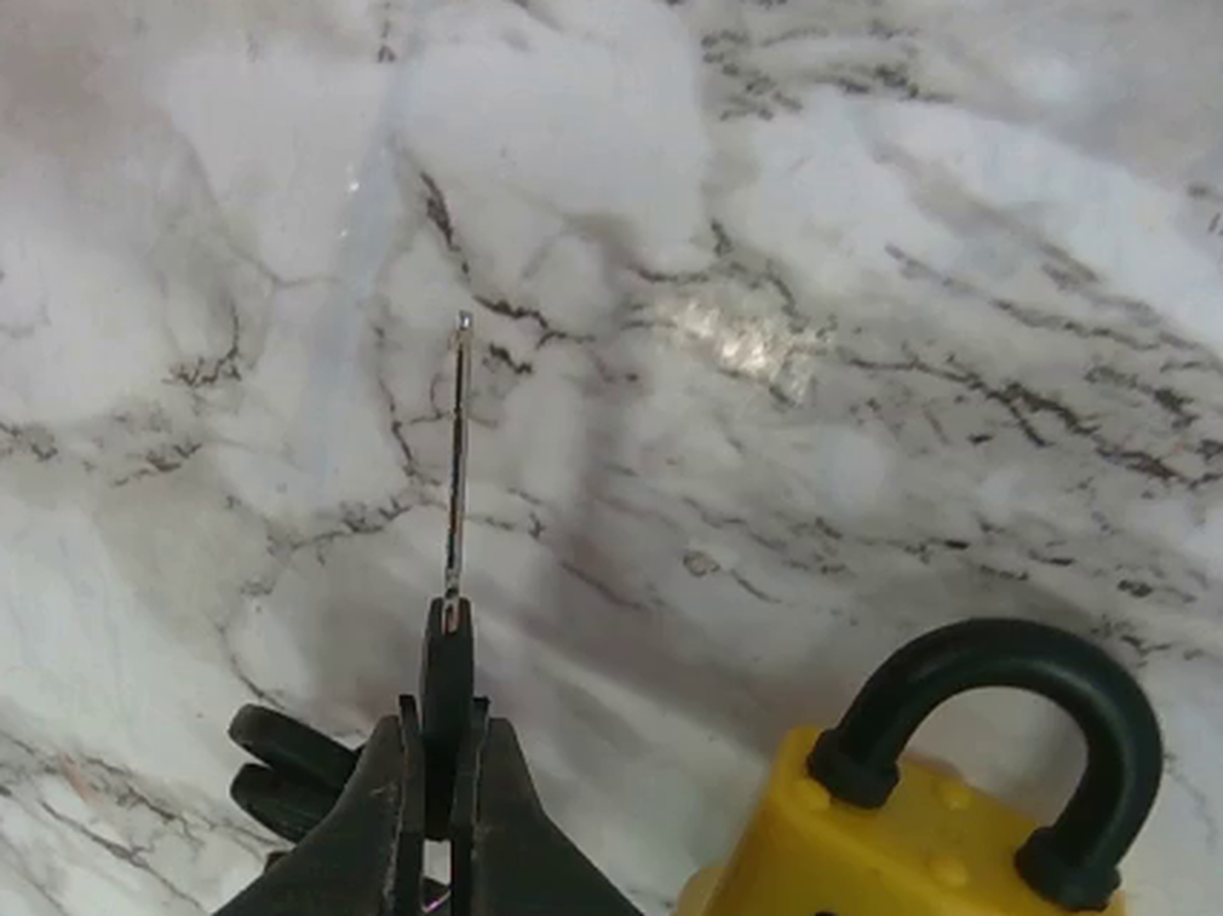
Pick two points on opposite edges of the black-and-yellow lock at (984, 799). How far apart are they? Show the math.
Real span ~ 4.1 cm
Edges: (772, 771), (1145, 821)
Span in pixels = sqrt((1145 - 772)**2 + (821 - 771)**2) = 376 px
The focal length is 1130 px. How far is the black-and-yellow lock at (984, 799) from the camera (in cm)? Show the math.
Distance from the camera = focal length * real span / span in pixels = 1130 * 4.1 / 376 = 12.3 cm
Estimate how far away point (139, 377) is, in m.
0.187
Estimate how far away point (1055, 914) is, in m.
0.126
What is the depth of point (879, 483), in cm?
13.4
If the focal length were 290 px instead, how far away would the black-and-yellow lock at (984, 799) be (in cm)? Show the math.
Distance from the camera = focal length * real span / span in pixels = 290 * 4.1 / 376 = 3.2 cm
